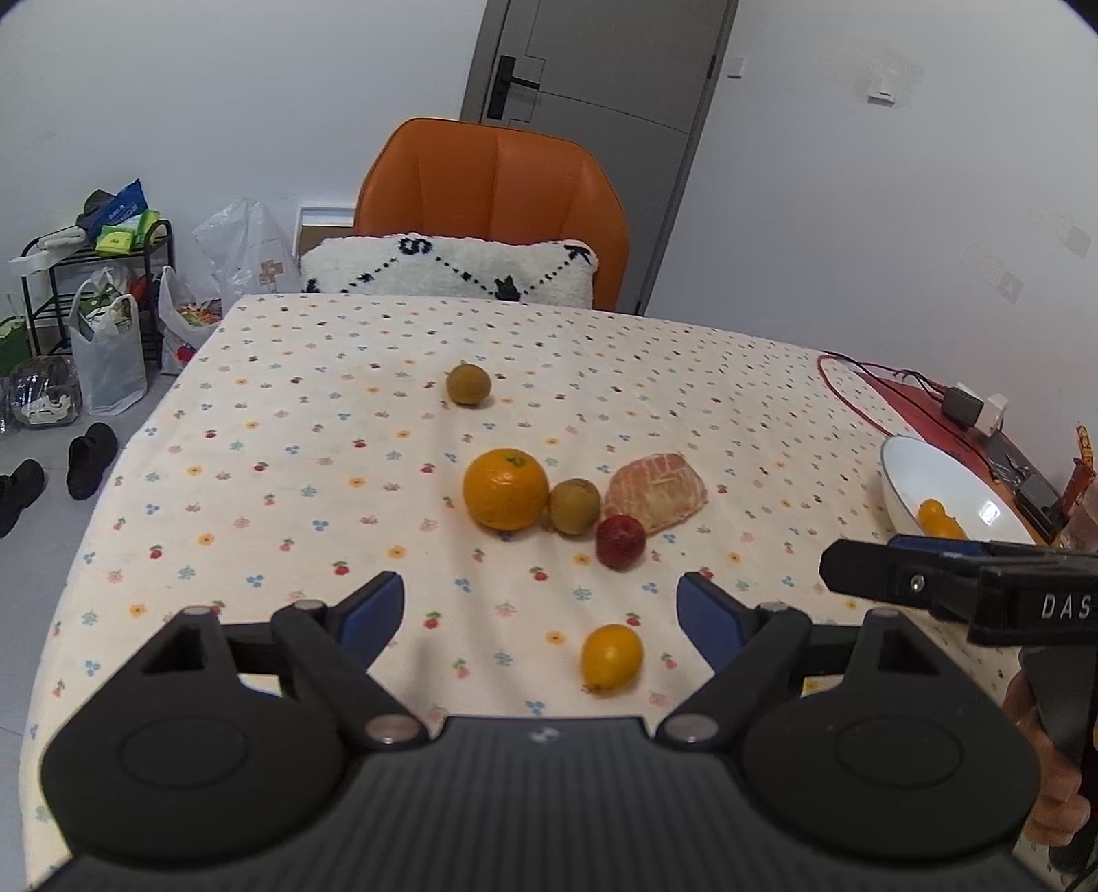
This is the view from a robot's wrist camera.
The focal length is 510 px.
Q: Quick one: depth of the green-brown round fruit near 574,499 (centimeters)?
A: Somewhere near 23.9 centimeters.
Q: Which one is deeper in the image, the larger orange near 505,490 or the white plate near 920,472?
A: The white plate, I'd say.
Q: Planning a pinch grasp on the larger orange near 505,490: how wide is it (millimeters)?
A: About 39 millimeters.
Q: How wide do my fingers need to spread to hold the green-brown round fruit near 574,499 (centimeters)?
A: Best guess: 2.5 centimeters.
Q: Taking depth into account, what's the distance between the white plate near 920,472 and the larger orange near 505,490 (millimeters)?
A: They're about 372 millimeters apart.
